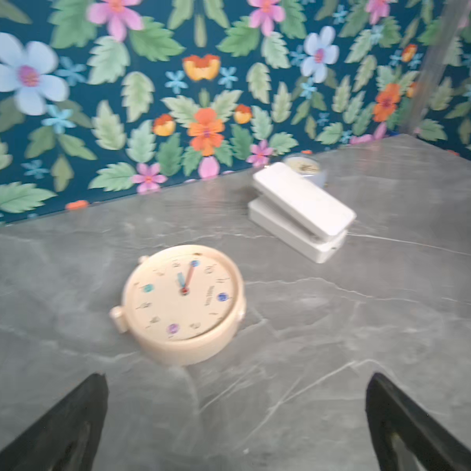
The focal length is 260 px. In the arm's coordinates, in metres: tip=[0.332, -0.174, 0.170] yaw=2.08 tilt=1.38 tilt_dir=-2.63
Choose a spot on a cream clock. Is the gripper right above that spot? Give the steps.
Cream clock: at (181, 301)
Spot straight below the gripper: below the image
Offset right in the image ≈ -0.054 m
Offset up in the image ≈ 0.137 m
Image right, in the arm's axes = (cos(yaw), sin(yaw)) = (cos(2.08), sin(2.08)) = (-0.487, 0.873)
Image up, in the arm's axes = (-sin(yaw), cos(yaw)) = (-0.873, -0.487)
Move = offset right * image right + offset up * image up = -0.054 * (-0.487, 0.873) + 0.137 * (-0.873, -0.487) = (-0.093, -0.114) m
Goal = tip + move = (0.332, -0.174) + (-0.093, -0.114) = (0.239, -0.288) m
Length of the move = sqrt((-0.093)^2 + (-0.114)^2) = 0.147 m
Lined up (within 0.02 m)? 0.147 >= 0.02, so no
